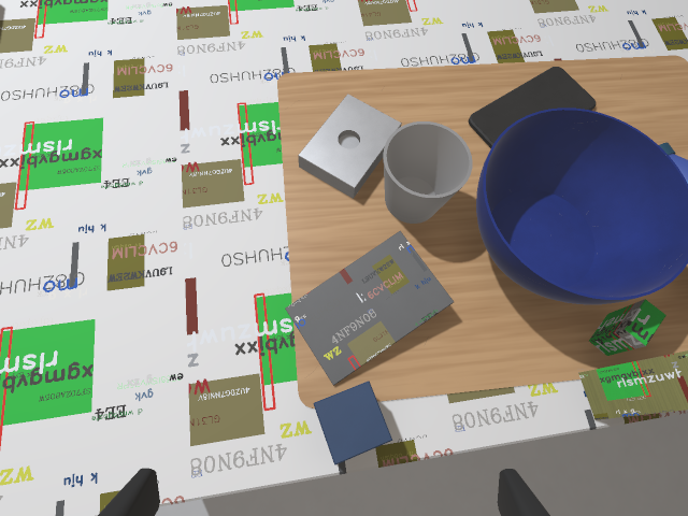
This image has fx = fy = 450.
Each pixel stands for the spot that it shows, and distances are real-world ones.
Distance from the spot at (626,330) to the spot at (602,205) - 5.4 inches
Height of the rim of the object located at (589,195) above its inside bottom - 3.4 inches
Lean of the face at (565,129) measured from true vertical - 12°
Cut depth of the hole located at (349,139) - 0.3 inches
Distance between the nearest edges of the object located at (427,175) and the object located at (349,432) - 6.2 inches
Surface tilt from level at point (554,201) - 1°
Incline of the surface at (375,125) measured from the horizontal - 0°
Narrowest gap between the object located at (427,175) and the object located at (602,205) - 0.3 inches
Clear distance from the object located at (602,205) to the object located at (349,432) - 5.8 inches
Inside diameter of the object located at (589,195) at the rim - 6.8 inches
